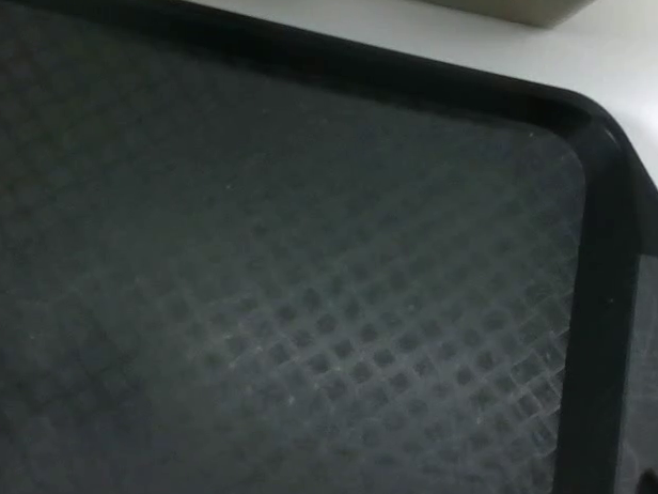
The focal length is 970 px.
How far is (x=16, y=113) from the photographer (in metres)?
0.365

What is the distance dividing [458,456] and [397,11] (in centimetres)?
18.2

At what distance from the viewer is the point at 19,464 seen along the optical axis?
32.5 cm

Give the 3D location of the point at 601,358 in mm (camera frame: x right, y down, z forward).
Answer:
(99, 40, 345)

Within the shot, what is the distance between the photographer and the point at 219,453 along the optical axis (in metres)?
0.332

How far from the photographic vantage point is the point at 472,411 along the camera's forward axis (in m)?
0.346

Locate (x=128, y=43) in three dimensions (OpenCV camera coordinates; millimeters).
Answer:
(-76, -78, 379)

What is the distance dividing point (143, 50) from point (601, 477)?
0.757ft

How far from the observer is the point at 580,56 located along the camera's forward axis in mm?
403

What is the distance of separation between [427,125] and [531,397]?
0.113m

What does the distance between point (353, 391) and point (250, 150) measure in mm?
100

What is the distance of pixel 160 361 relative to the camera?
0.341m

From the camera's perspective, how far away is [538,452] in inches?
13.55

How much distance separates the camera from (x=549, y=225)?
0.373m

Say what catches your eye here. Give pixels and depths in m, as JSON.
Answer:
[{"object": "big black plastic tray", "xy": [635, 313], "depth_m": 0.340}]
